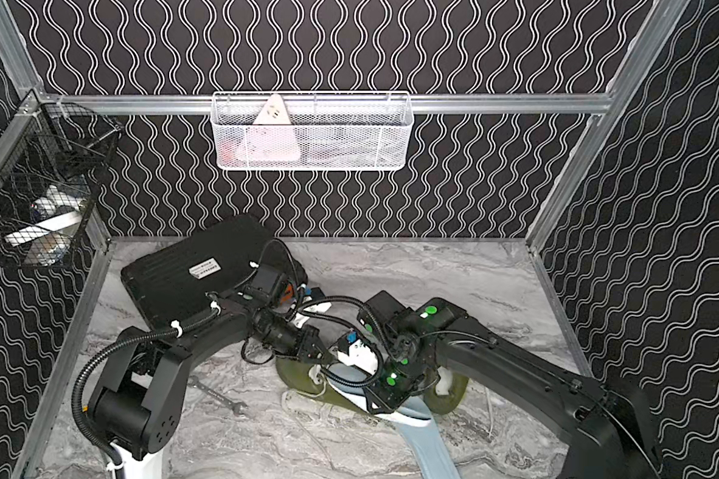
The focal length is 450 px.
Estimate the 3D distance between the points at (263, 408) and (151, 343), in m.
0.43
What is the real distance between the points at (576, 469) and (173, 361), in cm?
44.1
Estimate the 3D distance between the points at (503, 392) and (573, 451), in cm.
9.1
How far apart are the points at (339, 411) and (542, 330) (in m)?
0.53
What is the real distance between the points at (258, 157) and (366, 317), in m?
0.43
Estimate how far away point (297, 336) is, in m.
0.82
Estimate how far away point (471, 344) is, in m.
0.55
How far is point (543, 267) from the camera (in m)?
1.24
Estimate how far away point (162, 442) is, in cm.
54.0
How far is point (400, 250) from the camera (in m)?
1.22
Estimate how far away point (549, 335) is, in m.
1.05
